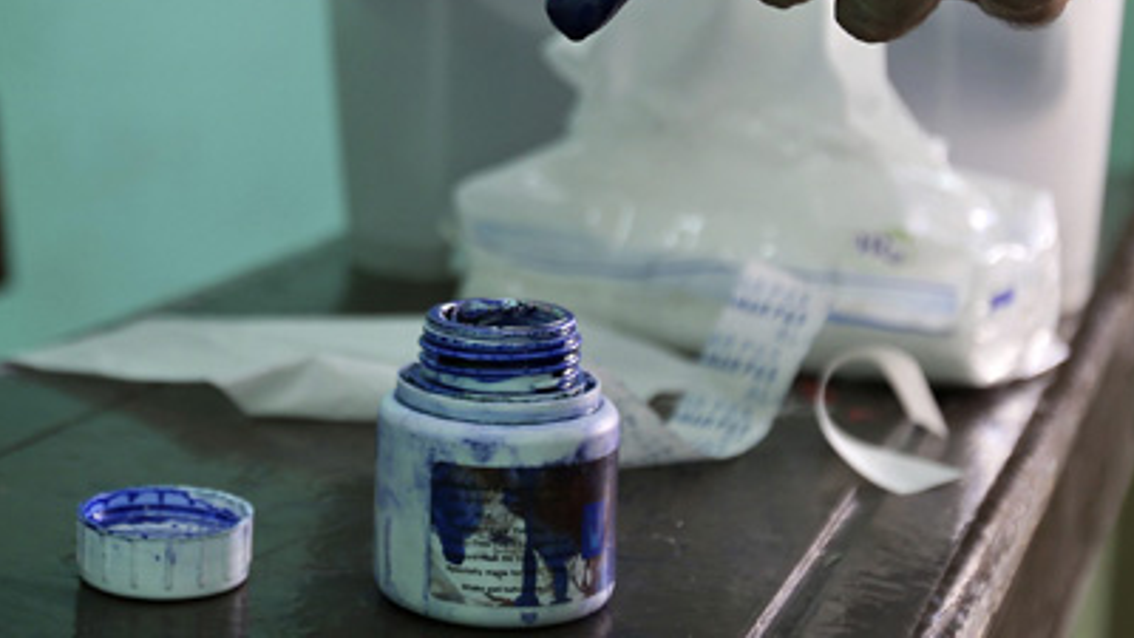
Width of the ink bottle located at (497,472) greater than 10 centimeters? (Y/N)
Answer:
N
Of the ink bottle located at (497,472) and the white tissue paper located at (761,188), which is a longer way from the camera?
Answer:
white tissue paper
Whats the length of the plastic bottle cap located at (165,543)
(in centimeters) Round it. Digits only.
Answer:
4
